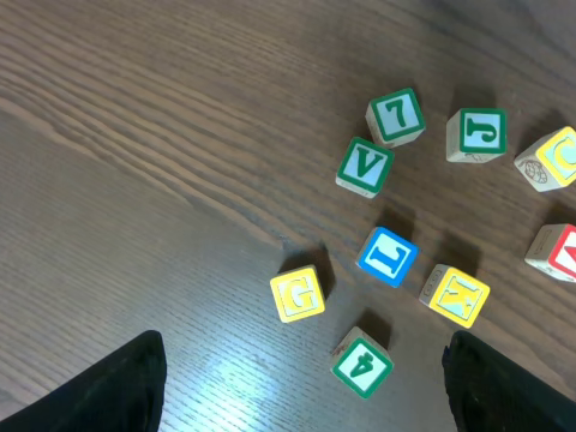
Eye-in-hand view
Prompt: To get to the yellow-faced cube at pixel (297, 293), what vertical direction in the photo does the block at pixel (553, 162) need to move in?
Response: Down

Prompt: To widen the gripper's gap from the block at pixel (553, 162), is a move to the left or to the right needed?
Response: Left

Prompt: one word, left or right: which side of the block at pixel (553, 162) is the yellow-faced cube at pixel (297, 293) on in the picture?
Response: Left

